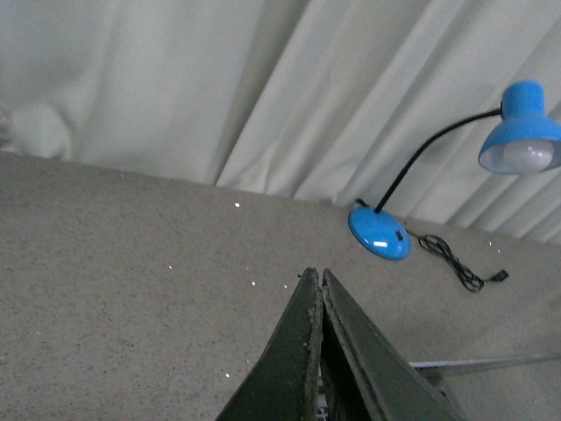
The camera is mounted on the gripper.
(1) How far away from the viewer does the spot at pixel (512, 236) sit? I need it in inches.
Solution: ~39.7 in
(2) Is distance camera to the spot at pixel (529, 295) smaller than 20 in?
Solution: No
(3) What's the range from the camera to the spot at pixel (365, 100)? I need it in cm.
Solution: ~56.8 cm
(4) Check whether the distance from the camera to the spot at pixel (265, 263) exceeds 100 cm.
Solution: No
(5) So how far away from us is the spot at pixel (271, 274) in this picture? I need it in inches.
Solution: ~20.6 in
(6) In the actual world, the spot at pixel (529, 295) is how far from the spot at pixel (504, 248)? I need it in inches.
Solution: ~6.3 in
